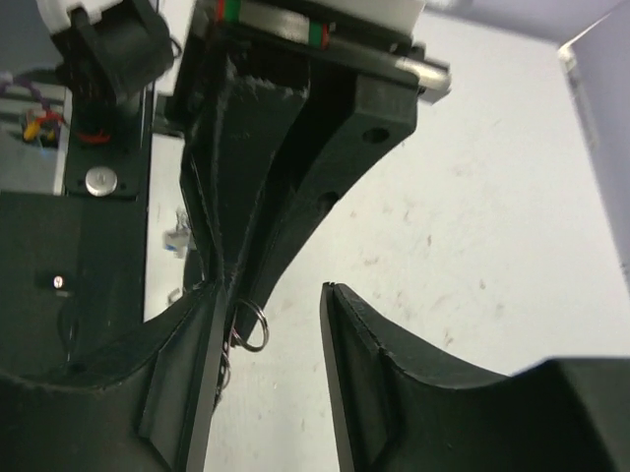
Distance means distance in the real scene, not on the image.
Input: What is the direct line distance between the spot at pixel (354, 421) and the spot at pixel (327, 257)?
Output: approx. 40.8 centimetres
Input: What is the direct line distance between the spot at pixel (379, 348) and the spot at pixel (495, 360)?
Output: approx. 52.5 centimetres
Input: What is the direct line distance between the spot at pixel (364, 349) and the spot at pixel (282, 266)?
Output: approx. 8.0 centimetres
